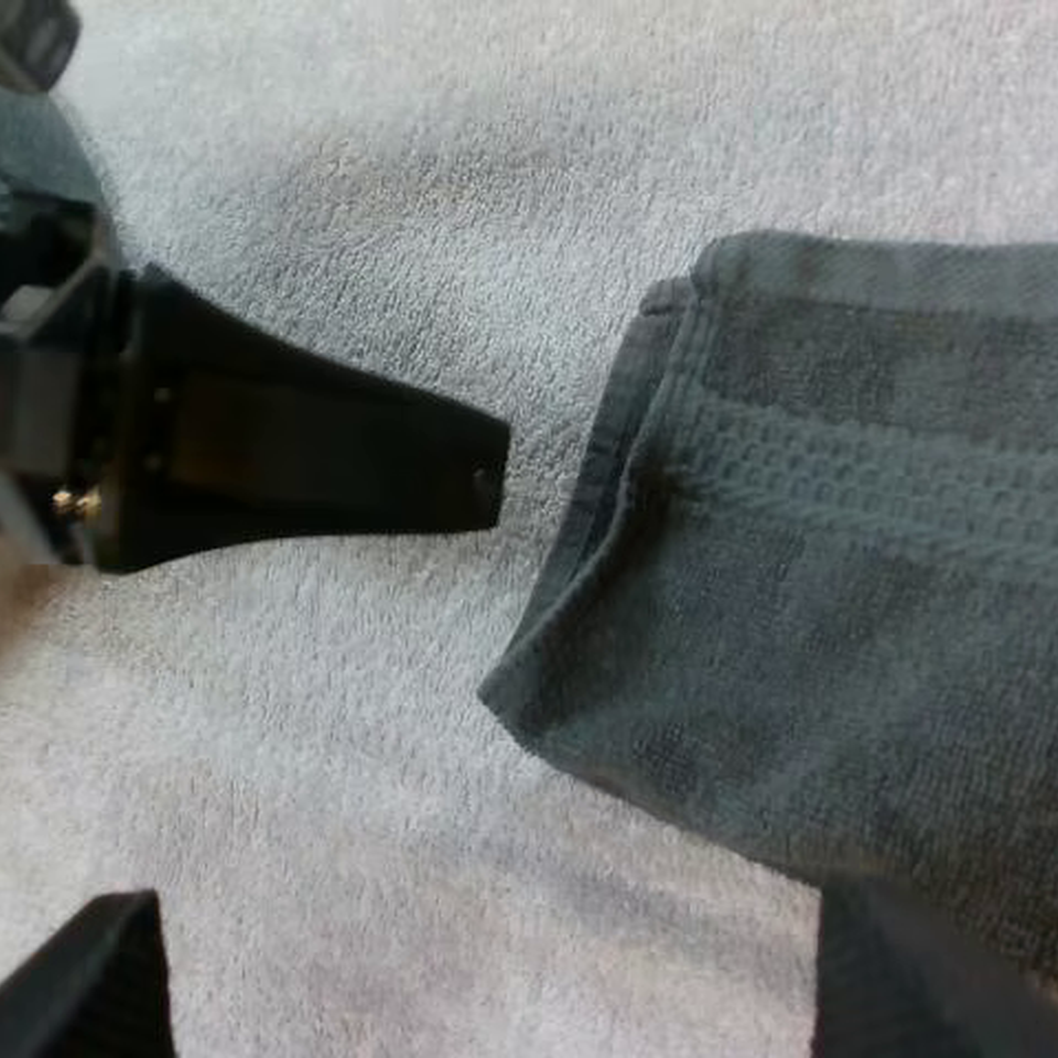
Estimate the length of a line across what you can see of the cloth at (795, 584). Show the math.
Real size ≈ 15.8 cm
Opposite edges: (795, 236), (795, 873)
Size in pixels = 873 - 236 = 637 px
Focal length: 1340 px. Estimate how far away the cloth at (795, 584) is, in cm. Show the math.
Depth = focal length × real size / size in pixels = 1340 × 15.8 / 637 = 33.2 cm
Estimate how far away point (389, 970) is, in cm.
37.0
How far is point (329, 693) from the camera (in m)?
0.400
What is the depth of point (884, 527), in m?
0.318
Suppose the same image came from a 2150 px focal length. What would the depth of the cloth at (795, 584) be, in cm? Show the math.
Depth = focal length × real size / size in pixels = 2150 × 15.8 / 637 = 53.3 cm
